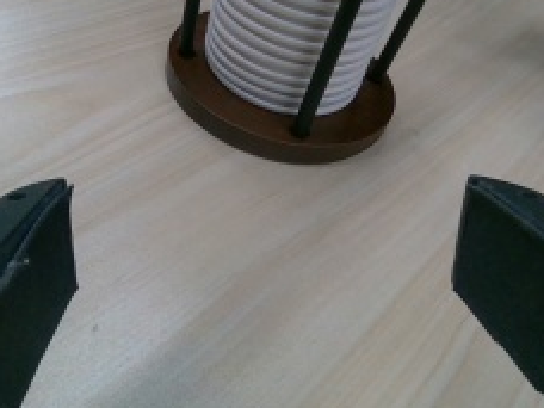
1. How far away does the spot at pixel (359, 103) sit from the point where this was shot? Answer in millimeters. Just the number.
236
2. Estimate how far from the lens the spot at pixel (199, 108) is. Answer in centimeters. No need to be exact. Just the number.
21
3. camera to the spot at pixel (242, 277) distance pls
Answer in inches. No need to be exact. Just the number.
7
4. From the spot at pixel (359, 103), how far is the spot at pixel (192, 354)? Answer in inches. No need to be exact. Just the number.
5
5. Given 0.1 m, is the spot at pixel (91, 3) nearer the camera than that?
No
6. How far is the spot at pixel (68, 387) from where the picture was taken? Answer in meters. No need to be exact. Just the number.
0.13
